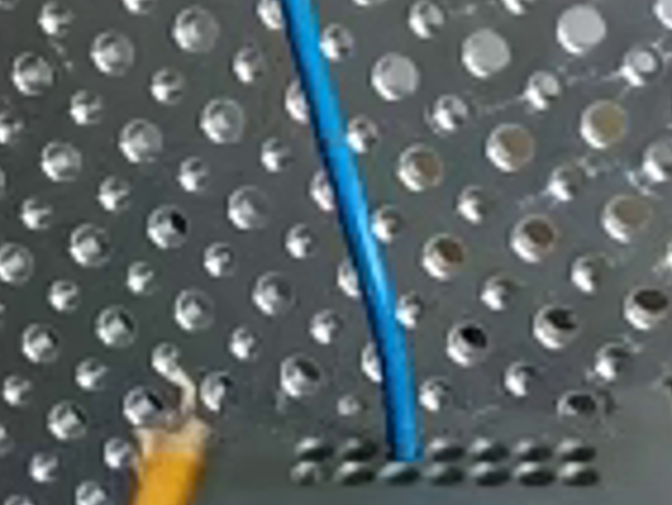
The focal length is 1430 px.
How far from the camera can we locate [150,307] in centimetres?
33.0

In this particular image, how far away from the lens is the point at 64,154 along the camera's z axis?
328 mm

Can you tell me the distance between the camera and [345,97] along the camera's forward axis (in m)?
0.304

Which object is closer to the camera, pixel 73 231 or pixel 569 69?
pixel 569 69

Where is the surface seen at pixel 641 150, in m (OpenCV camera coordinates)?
(0.062, -0.021, 0.290)

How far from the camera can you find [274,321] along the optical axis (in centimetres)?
32.2

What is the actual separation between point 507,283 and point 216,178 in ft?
0.222

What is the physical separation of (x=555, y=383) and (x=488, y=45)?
0.074m

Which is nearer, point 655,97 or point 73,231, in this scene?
point 655,97

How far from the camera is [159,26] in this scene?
1.021 ft

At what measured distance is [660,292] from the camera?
0.986 feet

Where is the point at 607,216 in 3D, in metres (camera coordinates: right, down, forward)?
(0.056, -0.007, 0.295)

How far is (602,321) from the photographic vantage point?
0.301 meters

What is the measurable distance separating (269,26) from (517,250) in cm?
7.0

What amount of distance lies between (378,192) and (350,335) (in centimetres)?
3.3

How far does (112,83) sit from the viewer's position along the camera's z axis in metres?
0.318

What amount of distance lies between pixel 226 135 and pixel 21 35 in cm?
5.0

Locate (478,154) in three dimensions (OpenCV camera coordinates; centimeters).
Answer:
(3.0, -2.0, 29.9)

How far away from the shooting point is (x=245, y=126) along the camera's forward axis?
0.312m

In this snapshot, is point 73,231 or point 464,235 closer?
point 464,235

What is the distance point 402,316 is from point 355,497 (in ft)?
0.658
